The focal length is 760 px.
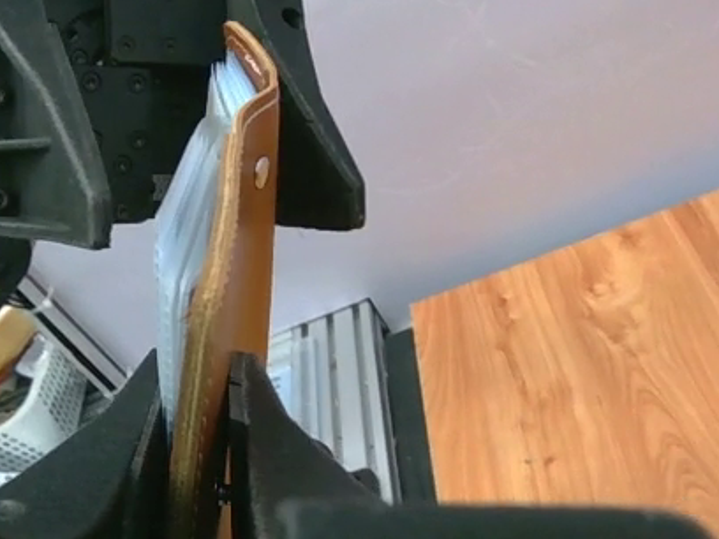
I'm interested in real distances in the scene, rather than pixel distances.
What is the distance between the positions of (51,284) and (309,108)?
0.64 meters

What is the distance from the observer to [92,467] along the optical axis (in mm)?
84

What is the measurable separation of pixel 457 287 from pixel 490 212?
0.08 metres

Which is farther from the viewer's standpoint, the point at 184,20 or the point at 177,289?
the point at 184,20

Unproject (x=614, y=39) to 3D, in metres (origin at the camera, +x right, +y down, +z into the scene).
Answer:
(0.198, -0.183, 0.641)

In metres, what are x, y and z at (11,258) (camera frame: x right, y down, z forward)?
(-0.157, -0.005, 0.323)

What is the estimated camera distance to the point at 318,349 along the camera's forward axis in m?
0.78

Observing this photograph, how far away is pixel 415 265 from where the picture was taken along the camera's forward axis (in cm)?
77.2

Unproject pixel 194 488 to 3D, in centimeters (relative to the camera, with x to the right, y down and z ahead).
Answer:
(-2.4, 3.1, 10.5)

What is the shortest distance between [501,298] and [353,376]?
0.15 m

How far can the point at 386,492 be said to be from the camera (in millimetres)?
627

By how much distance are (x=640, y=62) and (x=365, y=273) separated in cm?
30.5

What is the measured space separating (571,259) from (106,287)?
45.3 cm

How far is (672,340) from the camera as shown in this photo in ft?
2.00

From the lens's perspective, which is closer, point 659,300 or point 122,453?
point 122,453

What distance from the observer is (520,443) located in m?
0.60

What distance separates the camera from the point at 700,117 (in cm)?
68.7

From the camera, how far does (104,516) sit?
0.224ft

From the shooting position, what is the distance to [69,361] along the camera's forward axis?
79.6cm

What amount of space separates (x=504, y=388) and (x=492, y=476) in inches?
3.24

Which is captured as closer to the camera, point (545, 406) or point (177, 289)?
point (177, 289)

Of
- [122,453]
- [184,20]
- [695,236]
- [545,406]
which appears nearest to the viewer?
[122,453]

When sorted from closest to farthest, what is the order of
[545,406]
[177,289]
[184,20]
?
[177,289] → [184,20] → [545,406]
